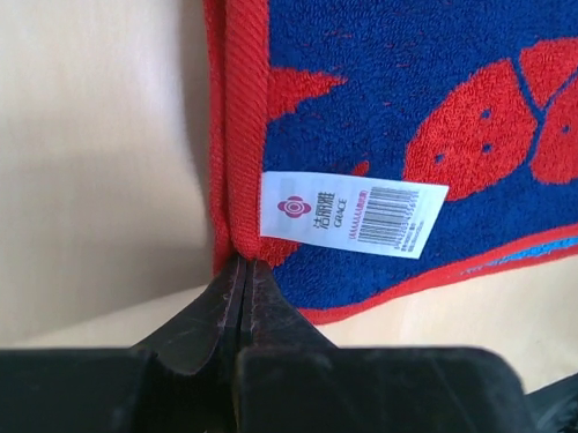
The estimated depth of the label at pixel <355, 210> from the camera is 153 mm.
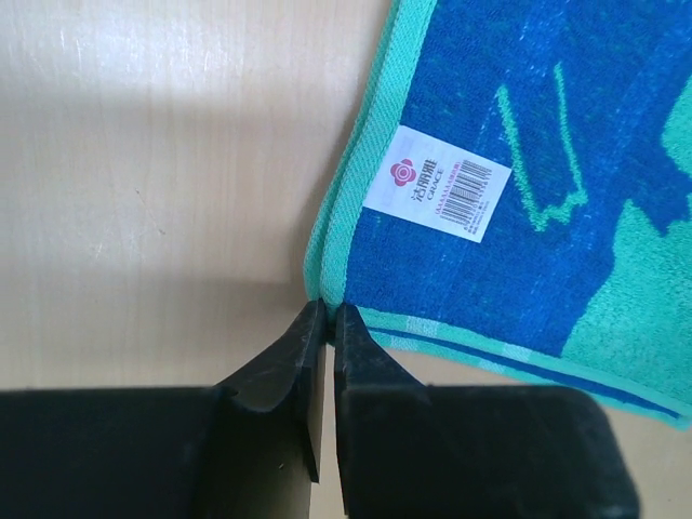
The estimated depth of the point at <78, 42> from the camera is 118 mm.
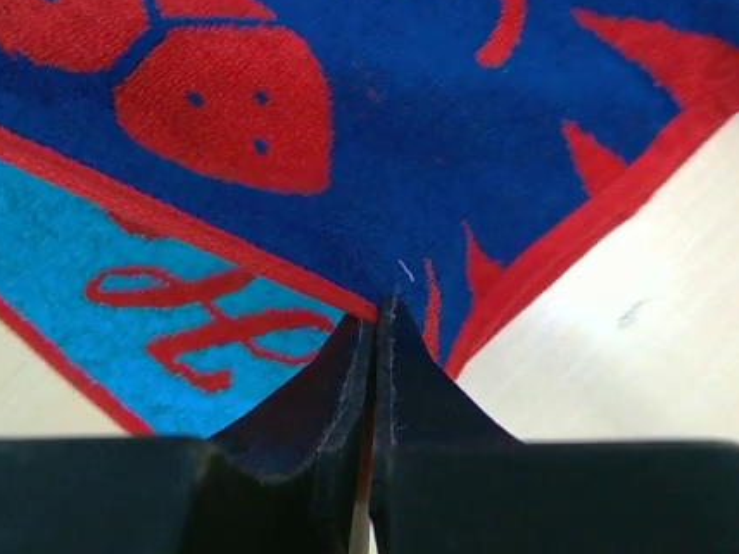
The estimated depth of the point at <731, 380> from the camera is 242 mm.
